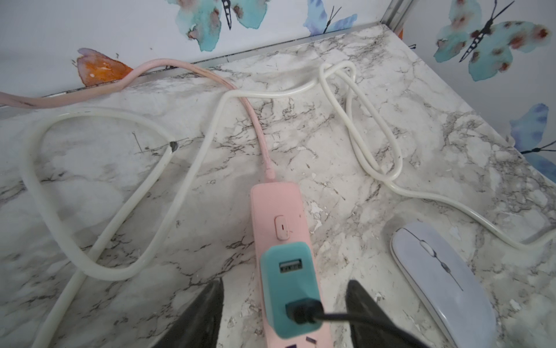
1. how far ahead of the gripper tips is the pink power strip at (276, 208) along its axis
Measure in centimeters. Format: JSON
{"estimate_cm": 6.9}
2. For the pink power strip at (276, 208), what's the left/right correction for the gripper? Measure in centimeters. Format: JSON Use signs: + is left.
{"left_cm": 0.3}
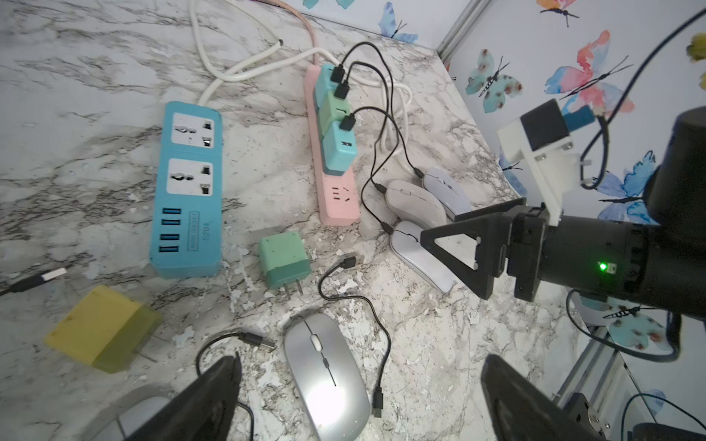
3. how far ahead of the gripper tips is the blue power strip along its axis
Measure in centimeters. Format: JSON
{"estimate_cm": 14.5}
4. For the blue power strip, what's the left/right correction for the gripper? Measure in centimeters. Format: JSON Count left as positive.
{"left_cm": 14.9}
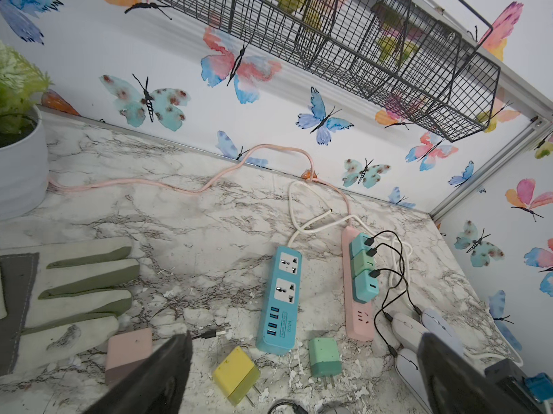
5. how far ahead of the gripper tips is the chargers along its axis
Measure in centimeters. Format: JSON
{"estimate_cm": 10.6}
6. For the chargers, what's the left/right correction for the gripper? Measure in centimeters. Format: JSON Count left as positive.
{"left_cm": 7.9}
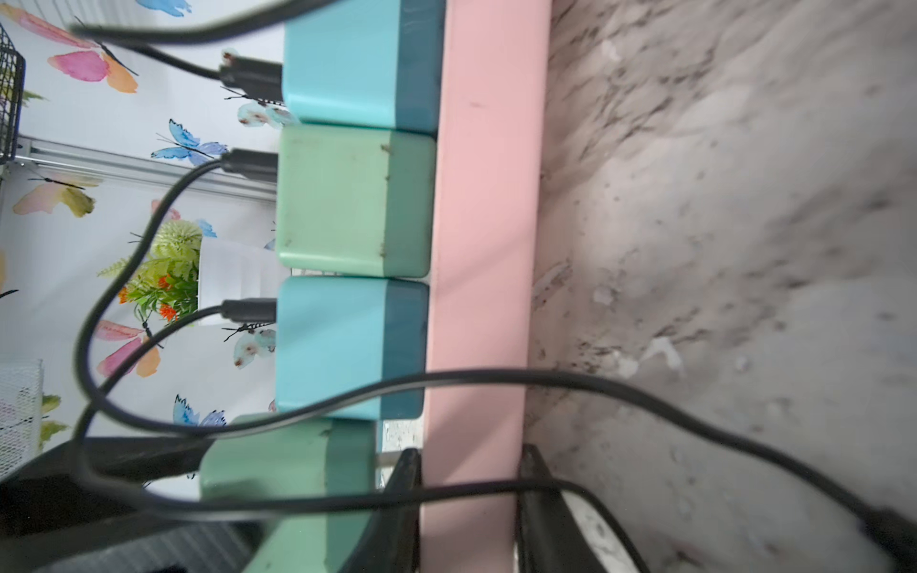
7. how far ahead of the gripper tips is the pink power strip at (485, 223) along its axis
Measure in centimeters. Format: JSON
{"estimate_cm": 1.2}
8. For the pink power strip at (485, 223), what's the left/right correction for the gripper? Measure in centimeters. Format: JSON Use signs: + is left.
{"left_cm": -0.5}
